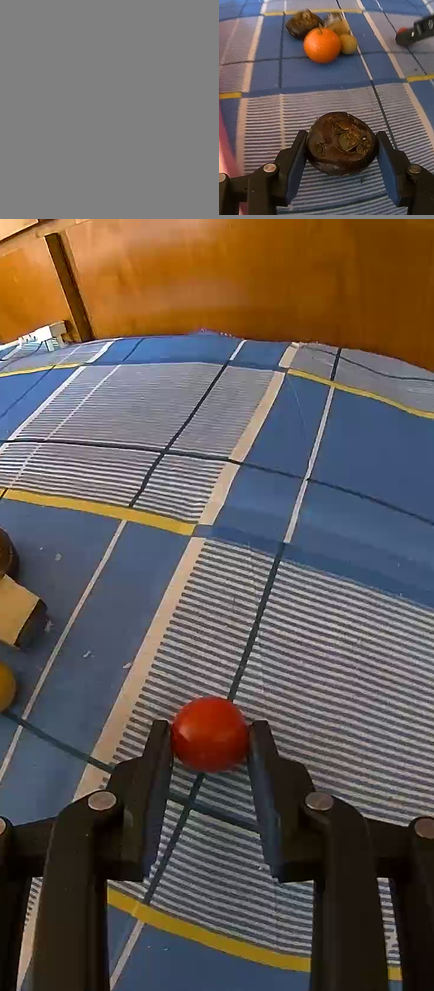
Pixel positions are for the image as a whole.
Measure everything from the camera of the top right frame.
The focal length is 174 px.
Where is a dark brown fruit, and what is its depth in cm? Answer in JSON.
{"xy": [341, 143], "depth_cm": 9.7}
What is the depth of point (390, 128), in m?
0.152
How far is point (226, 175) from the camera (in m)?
0.063
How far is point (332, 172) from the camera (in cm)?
9.6
